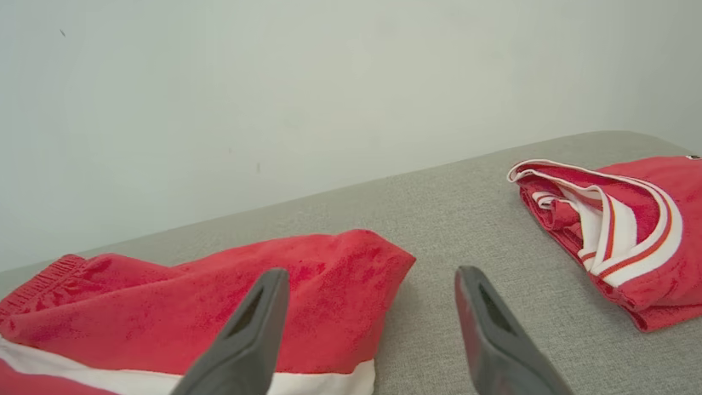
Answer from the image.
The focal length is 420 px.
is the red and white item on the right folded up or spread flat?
folded up
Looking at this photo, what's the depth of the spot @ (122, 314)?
The spot @ (122, 314) sits about 23.5cm away.
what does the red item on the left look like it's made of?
It looks like soft fabric.
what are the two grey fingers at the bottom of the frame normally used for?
They're gripper fingers, used for grasping and holding objects.
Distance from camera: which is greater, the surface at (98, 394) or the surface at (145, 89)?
Looks like the surface at (145, 89).
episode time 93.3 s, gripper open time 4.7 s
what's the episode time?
The episode time is 93.3 s.
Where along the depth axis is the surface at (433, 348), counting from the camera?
Somewhere near 23.1cm.
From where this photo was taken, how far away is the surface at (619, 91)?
63.7cm, roughly.
